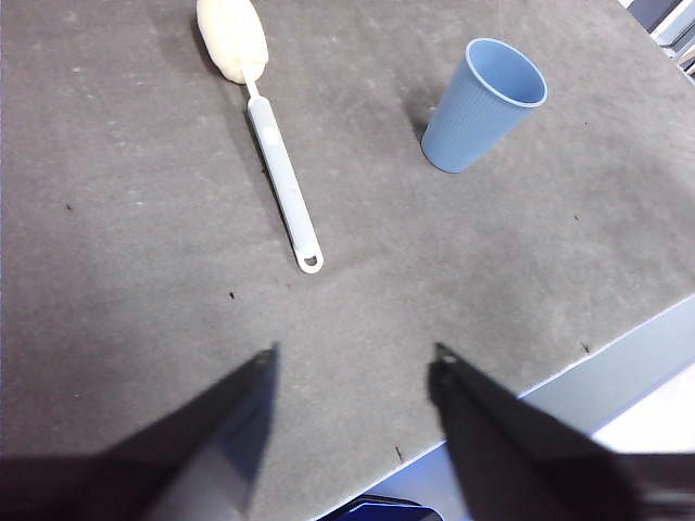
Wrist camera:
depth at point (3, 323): 28.4 cm
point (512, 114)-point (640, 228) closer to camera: point (512, 114)
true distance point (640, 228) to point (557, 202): 11.8 cm
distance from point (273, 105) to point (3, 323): 27.6 cm
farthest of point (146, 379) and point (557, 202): point (557, 202)
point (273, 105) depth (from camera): 45.2 cm
